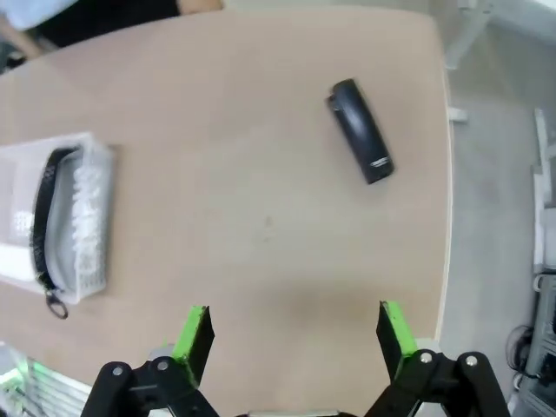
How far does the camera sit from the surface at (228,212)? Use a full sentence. The camera sees the surface at (228,212) at a depth of 382 mm.
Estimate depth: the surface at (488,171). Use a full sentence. The distance from the camera to the surface at (488,171) is 1163 mm.
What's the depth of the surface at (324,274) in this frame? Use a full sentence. Along the camera's viewing axis, the surface at (324,274) is 364 mm out.
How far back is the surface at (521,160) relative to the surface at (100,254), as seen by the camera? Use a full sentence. In this image, the surface at (521,160) is behind the surface at (100,254) by roughly 754 mm.
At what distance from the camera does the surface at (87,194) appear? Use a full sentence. Measured from the camera, the surface at (87,194) is 360 mm away.
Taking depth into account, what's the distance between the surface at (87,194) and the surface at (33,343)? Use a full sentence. Measured in 3D, the distance from the surface at (87,194) to the surface at (33,343) is 346 mm.
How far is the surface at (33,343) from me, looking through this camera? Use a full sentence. The surface at (33,343) is at a depth of 422 mm.
